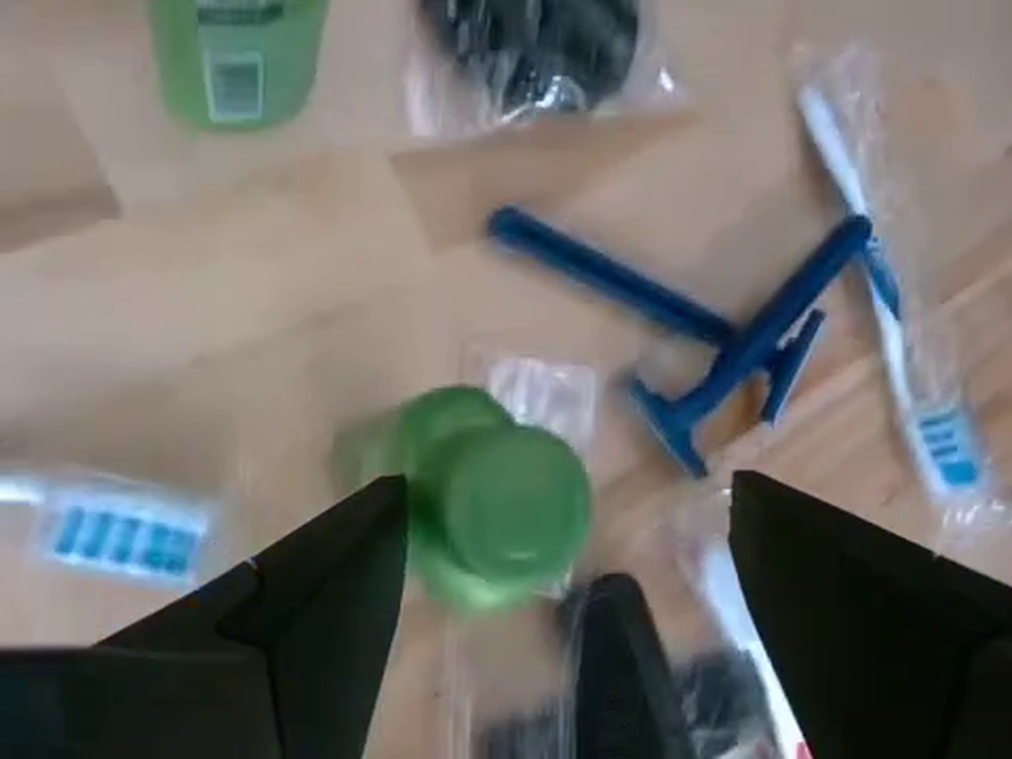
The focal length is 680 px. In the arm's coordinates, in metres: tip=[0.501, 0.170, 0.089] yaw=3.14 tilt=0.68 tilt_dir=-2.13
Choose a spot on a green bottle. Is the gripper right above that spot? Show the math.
Green bottle: at (237, 45)
Going straight down, the gripper lands at: (579, 494)
Error right in the picture ≈ -0.057 m
Error up in the picture ≈ 0.094 m
Picture right, in the arm's axes = (cos(yaw), sin(yaw)) = (cos(3.14), sin(3.14)) = (-1.000, 0.002)
Picture up, in the arm's axes = (-sin(yaw), cos(yaw)) = (-0.002, -1.000)
Move = error right × picture right + error up × picture up = -0.057 × (-1.000, 0.002) + 0.094 × (-0.002, -1.000) = (0.057, -0.094) m
New position = tip + move = (0.501, 0.170) + (0.057, -0.094) = (0.558, 0.076) m
Length of the move = √(0.057² + (-0.094)²) = 0.110 m
Lined up (within 0.02 m)? 0.110 ≥ 0.02, so no
